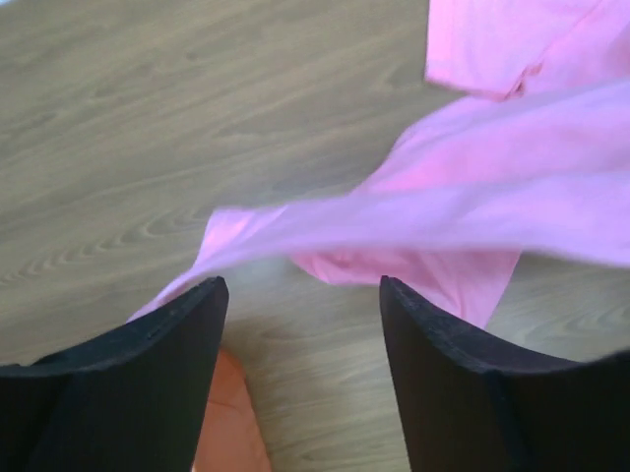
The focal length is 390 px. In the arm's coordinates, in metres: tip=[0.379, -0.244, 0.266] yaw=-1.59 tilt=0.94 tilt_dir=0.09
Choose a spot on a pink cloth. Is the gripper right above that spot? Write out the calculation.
Pink cloth: at (488, 181)
Going straight down, the gripper lands at: (349, 266)
Gap right in the image ≈ 0.134 m
Gap up in the image ≈ 0.079 m
Image right, in the arm's axes = (cos(yaw), sin(yaw)) = (cos(-1.59), sin(-1.59)) = (-0.019, -1.000)
Image up, in the arm's axes = (-sin(yaw), cos(yaw)) = (1.000, -0.019)
Move = gap right × image right + gap up × image up = 0.134 × (-0.019, -1.000) + 0.079 × (1.000, -0.019) = (0.076, -0.136) m
Target = tip + move = (0.379, -0.244) + (0.076, -0.136) = (0.455, -0.380) m
Distance to move = √(0.076² + (-0.136)²) = 0.156 m
Lined up (within 0.02 m)? 0.156 ≥ 0.02, so no
